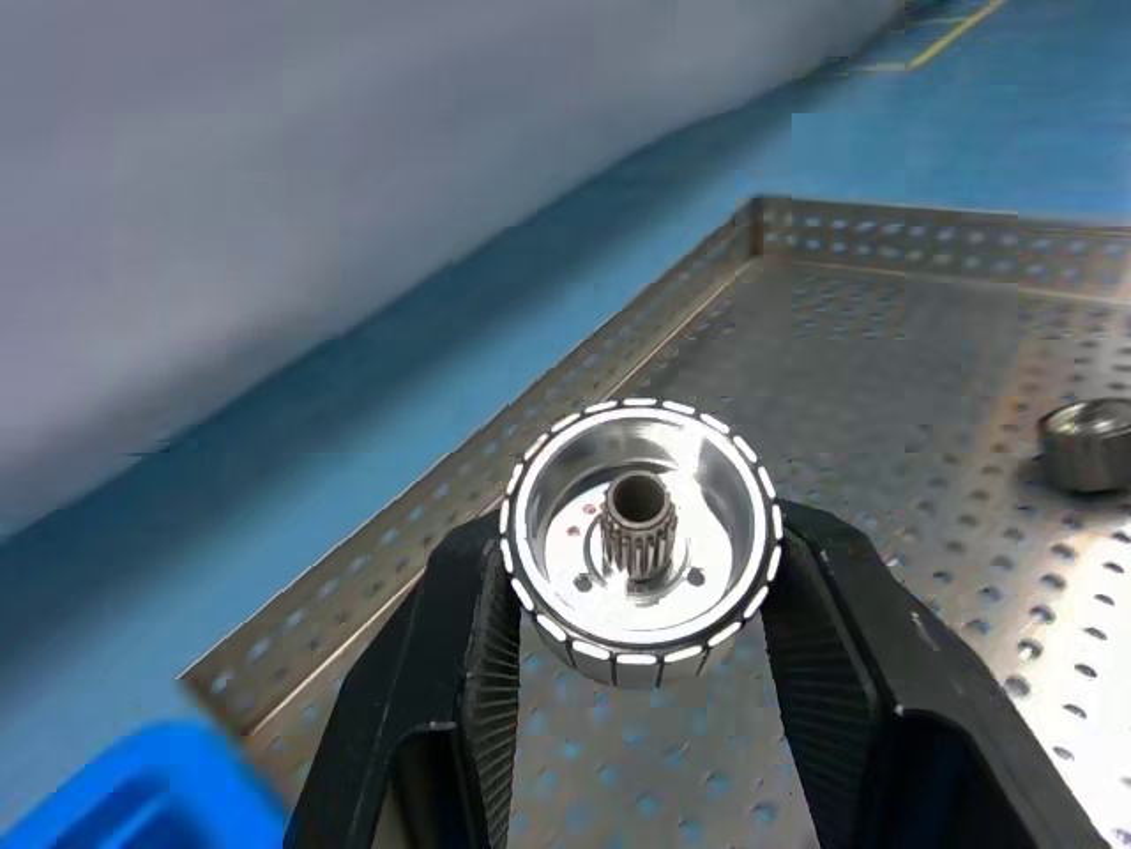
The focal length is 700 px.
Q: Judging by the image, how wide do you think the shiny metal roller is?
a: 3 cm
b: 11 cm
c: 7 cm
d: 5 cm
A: a: 3 cm
